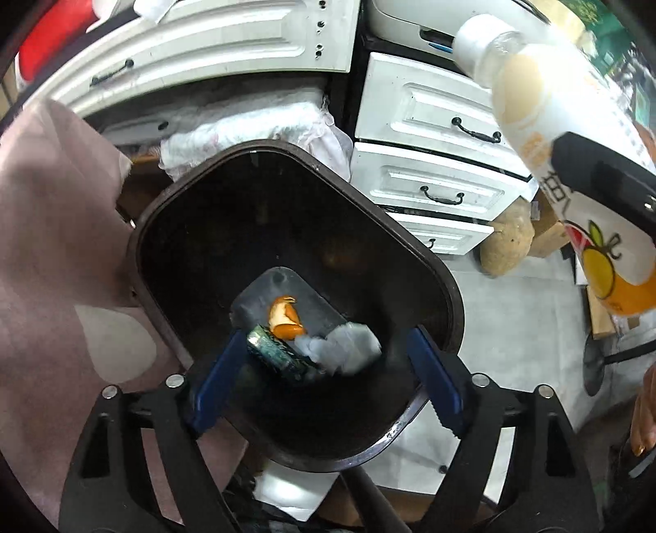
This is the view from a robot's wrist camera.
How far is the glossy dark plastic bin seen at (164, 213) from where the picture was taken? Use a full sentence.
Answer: The camera sees the glossy dark plastic bin seen at (164, 213) at a depth of 8.3 inches.
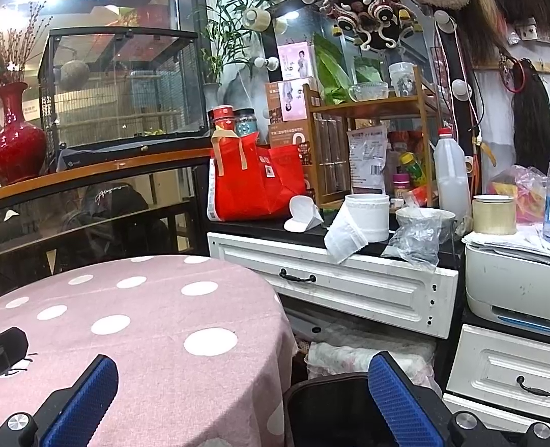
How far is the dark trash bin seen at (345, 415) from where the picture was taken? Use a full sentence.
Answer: The camera sees the dark trash bin seen at (345, 415) at a depth of 20.8 inches.
